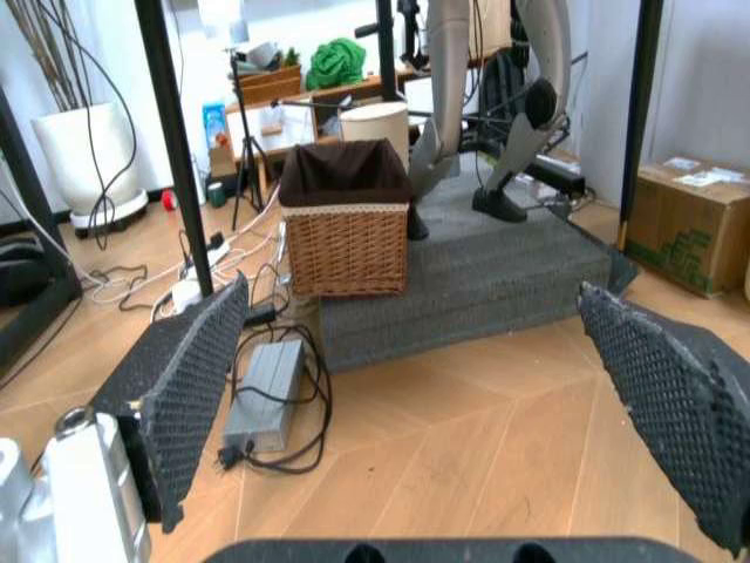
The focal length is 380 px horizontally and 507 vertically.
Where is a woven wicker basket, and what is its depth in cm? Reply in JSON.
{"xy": [347, 249], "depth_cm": 93.7}
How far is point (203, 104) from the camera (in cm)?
225.1
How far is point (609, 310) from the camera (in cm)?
11.0
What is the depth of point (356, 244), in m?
0.933
